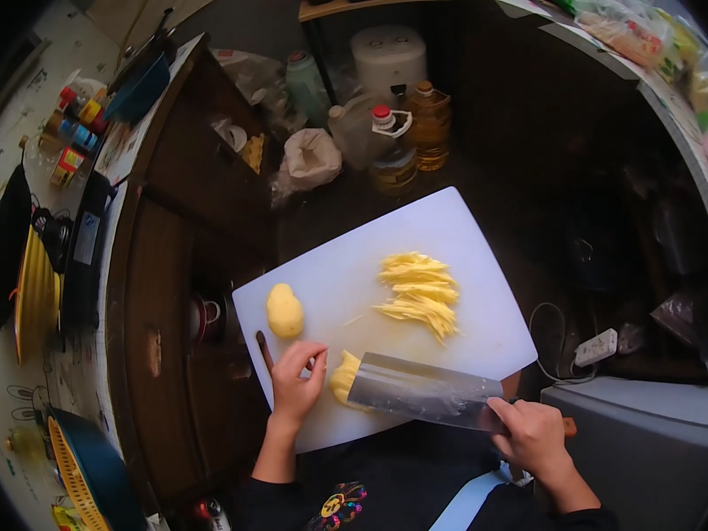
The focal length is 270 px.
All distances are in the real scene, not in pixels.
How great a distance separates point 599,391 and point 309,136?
116.7 cm

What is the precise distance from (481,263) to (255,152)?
0.905 meters

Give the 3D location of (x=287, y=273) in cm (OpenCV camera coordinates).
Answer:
(-11.2, 1.2, 45.4)

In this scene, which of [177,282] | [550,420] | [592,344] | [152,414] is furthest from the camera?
[592,344]

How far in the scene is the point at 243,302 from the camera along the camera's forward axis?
18.32 inches

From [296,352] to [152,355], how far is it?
0.923 feet

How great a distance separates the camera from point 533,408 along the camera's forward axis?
232 millimetres

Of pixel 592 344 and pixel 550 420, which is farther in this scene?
pixel 592 344

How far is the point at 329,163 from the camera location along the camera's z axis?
2.815ft

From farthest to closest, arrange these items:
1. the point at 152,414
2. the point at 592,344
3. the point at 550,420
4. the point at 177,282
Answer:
the point at 592,344 > the point at 177,282 > the point at 152,414 > the point at 550,420

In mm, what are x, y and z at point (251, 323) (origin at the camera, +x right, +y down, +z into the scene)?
(-182, 101, 453)

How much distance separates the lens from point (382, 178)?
781 millimetres

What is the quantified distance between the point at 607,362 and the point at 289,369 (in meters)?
0.854

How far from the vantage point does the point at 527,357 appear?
335mm

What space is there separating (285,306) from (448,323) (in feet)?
0.791

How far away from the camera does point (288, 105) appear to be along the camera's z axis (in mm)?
920

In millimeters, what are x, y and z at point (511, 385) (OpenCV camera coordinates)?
(282, 213, 396)

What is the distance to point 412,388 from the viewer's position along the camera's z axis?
0.312 meters

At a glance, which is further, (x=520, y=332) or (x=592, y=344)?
(x=592, y=344)

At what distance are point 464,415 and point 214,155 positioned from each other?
2.512 feet

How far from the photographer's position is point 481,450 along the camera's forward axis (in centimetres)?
29.5

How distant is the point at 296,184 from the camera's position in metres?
0.887

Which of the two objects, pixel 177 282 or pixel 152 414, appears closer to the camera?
pixel 152 414
